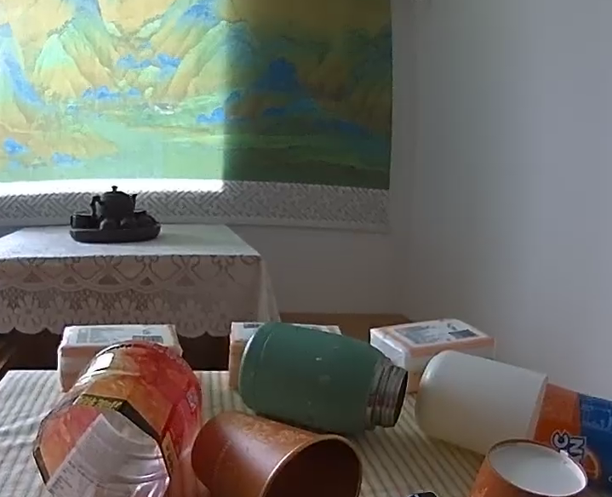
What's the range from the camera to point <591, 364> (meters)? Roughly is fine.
1.07
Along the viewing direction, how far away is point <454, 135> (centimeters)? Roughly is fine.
168
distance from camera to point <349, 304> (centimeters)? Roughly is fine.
197
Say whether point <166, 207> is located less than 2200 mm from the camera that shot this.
Yes
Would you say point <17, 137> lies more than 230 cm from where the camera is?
No
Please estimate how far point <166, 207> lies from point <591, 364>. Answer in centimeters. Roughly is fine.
138
